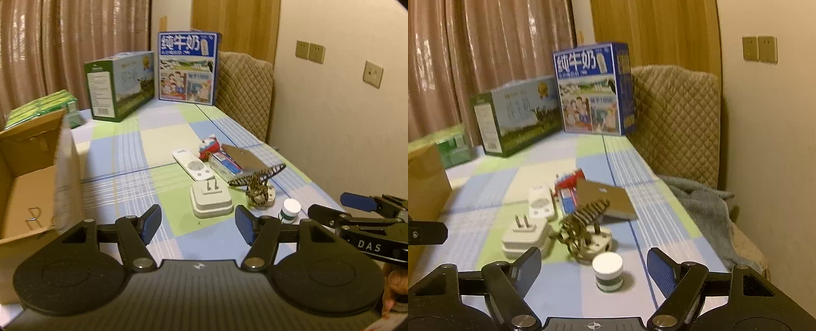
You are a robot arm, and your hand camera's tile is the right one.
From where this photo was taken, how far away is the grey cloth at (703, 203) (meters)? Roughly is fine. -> ~0.74 m.
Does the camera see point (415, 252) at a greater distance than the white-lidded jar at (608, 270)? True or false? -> True.
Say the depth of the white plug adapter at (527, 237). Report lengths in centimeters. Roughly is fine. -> ~28 cm.
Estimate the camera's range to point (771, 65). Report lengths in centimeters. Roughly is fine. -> ~59 cm.
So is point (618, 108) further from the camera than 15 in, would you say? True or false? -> True.
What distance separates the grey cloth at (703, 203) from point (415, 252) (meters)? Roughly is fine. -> ~0.77 m.
